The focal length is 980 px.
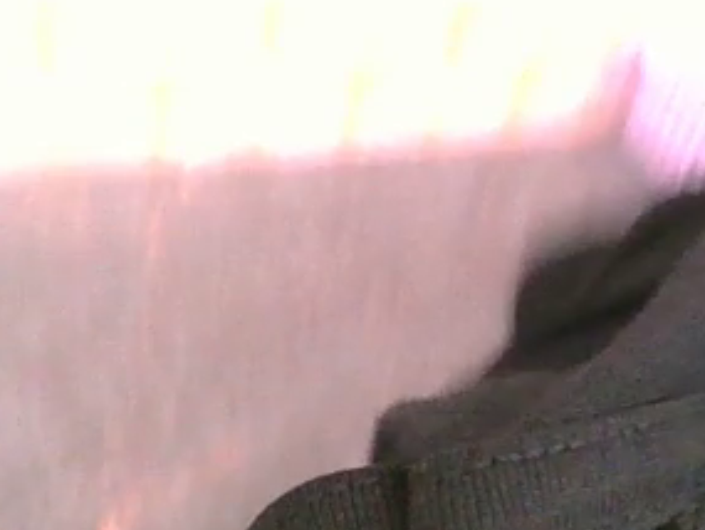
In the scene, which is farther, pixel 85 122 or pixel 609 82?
pixel 609 82

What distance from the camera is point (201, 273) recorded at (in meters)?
0.595

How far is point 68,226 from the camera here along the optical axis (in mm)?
605

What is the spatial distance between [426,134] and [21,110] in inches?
11.32

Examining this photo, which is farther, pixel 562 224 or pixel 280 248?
pixel 562 224

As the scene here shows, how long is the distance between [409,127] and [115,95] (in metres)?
0.222

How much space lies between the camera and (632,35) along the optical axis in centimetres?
76.1

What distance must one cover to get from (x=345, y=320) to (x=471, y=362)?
7.9cm

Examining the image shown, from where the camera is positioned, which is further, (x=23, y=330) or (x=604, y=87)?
(x=604, y=87)

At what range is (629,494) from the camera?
81mm

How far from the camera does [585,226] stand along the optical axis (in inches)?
27.32

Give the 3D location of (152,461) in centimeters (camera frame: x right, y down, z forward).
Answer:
(-9.8, 9.8, 49.4)

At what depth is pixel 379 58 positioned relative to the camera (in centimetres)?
69.5

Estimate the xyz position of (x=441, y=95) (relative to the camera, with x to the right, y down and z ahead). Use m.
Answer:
(0.069, -0.129, 0.738)

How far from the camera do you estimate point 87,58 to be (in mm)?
622

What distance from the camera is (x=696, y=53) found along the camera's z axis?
2.538 ft

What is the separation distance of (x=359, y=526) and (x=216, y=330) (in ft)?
1.595

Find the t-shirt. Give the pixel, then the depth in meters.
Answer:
(641, 481), 0.082 meters
